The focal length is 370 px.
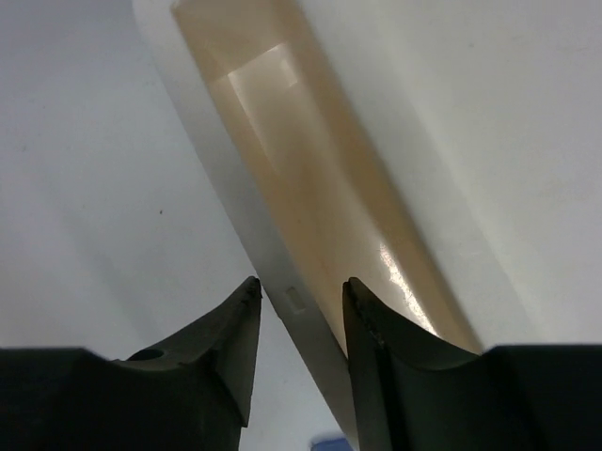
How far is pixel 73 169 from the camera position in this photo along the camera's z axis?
0.37 m

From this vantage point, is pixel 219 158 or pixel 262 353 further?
pixel 262 353

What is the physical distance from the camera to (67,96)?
367mm

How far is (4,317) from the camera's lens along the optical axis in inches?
14.94

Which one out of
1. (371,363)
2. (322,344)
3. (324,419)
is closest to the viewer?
(371,363)

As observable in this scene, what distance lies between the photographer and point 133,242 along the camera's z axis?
1.201 feet

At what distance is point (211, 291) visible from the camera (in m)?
0.36

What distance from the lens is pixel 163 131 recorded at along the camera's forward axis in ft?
1.18

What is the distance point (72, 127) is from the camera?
367 millimetres

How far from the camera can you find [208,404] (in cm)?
6.8

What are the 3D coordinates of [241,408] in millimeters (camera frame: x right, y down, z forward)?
(-18, 50, 101)

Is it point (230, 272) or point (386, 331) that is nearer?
point (386, 331)

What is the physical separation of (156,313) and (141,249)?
0.07 metres

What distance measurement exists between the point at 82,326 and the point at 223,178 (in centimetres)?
33.8

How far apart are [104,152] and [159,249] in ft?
0.36

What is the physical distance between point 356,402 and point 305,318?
30 millimetres

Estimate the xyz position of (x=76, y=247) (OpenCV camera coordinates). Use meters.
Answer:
(-0.232, 0.020, 0.371)

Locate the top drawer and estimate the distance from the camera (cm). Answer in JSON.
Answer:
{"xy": [259, 236], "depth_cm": 12.4}
